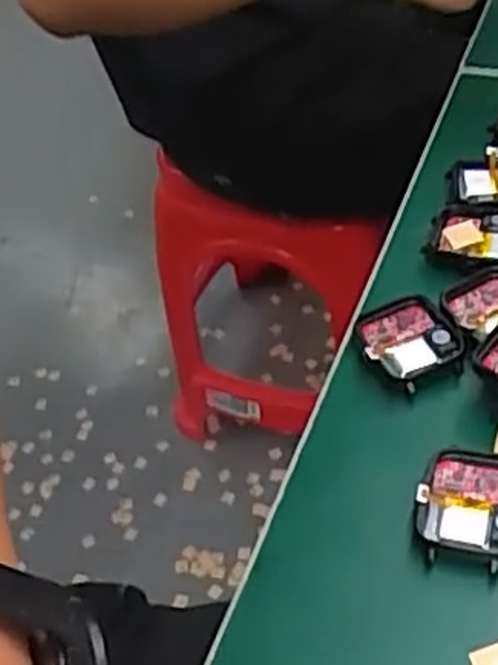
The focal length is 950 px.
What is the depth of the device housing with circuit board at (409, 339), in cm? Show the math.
Edge pixels: (365, 358), (440, 312)
Actual size ≈ 3.8 cm
Size in the image = √((440 - 365)² + (358 - 312)²) = 88 px
Depth = focal length · actual size / size in the image = 950 · 3.8 / 88 = 41.0 cm
